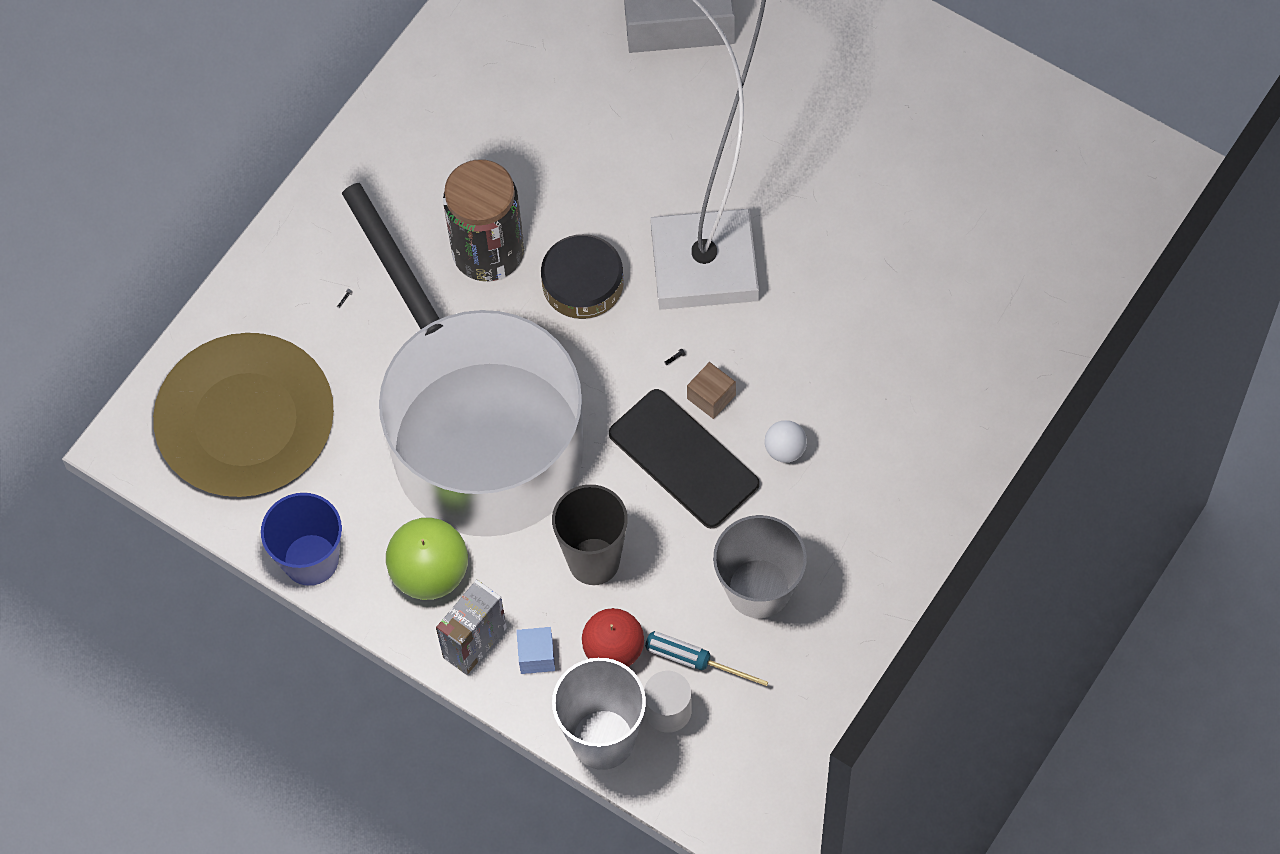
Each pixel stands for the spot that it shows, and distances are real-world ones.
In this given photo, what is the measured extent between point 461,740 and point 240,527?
0.845 m

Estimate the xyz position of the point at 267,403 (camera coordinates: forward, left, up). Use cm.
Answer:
(317.0, 38.2, 2.4)

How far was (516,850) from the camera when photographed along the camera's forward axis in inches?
150.71

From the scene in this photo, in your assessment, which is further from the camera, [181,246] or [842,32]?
[181,246]

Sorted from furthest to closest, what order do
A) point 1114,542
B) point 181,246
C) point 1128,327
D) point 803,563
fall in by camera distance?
point 181,246, point 1114,542, point 803,563, point 1128,327

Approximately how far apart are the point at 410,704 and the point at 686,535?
909mm

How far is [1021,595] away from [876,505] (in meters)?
0.341

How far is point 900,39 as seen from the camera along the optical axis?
3.336 m

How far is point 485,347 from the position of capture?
10.334ft

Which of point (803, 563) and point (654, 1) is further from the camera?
point (654, 1)

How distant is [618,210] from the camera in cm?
325.8

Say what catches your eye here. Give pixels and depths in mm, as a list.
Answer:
- jar (483,220): 3105 mm
- cup (591,532): 3087 mm

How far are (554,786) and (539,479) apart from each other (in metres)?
0.932

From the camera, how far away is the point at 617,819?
151.24 inches

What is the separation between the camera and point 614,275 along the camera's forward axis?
318.6 cm

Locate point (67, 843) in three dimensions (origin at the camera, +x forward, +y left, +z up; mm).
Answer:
(3846, 712, -518)

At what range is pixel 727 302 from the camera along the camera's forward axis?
3204 millimetres

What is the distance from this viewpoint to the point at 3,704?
3925 mm
